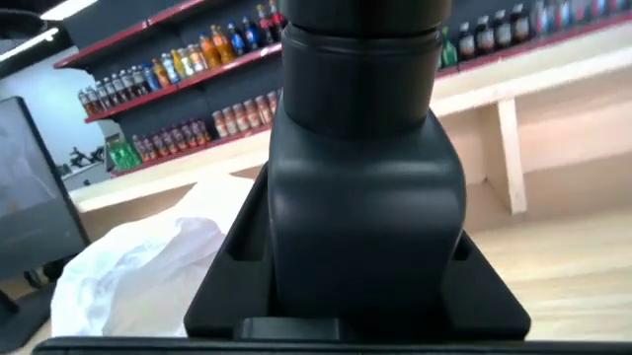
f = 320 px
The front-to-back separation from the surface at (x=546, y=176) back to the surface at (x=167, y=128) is 150.7 cm.
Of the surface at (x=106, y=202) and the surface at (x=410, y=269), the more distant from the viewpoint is the surface at (x=106, y=202).
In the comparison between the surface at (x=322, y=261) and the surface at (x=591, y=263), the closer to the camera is the surface at (x=322, y=261).
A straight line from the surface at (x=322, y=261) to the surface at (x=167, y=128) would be 214.9 cm long.
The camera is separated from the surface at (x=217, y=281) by 7.3 cm.
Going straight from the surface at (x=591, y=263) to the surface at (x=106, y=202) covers 69.8 cm.
